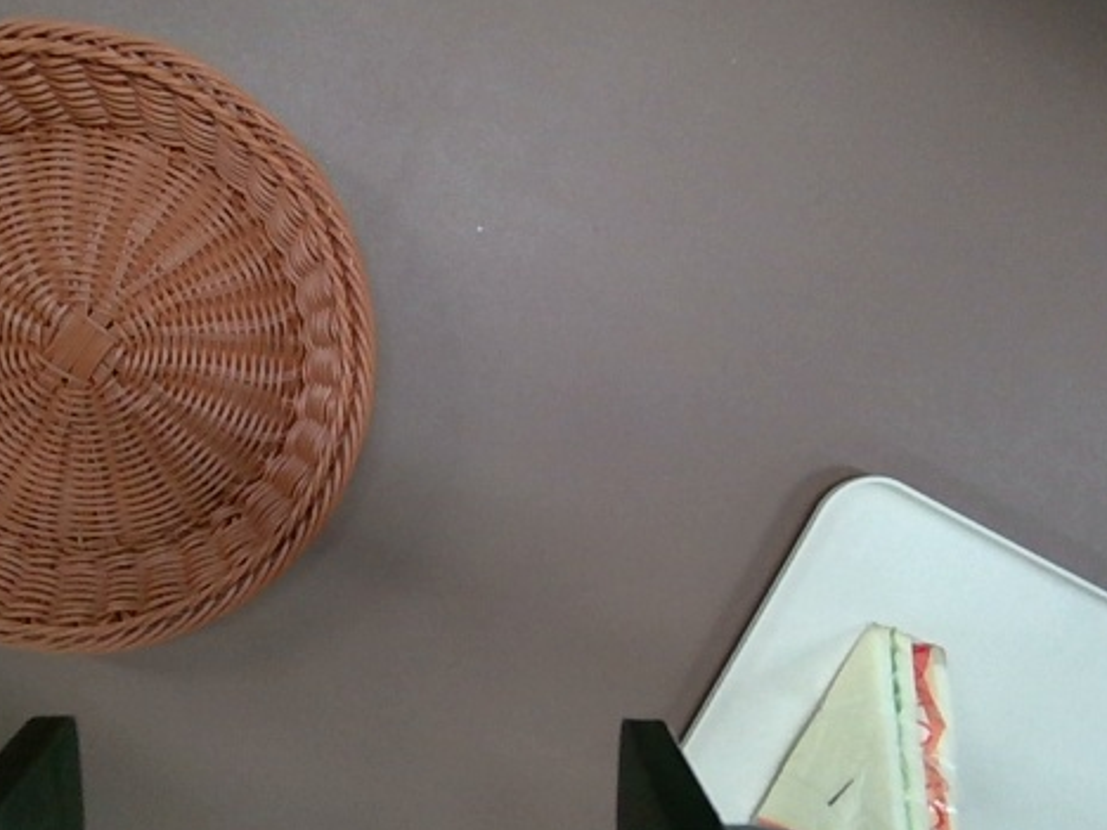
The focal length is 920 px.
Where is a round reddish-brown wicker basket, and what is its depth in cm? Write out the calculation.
Location: (53, 306)
Opposite edges: (54, 24), (54, 649)
Span in the image = 649 − 24 = 625 px
True span ≈ 28.9 cm
Depth = focal length × true span / span in the image = 920 × 28.9 / 625 = 42.5 cm
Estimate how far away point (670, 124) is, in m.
0.480
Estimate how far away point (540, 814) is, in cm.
54.2
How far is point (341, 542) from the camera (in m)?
0.504
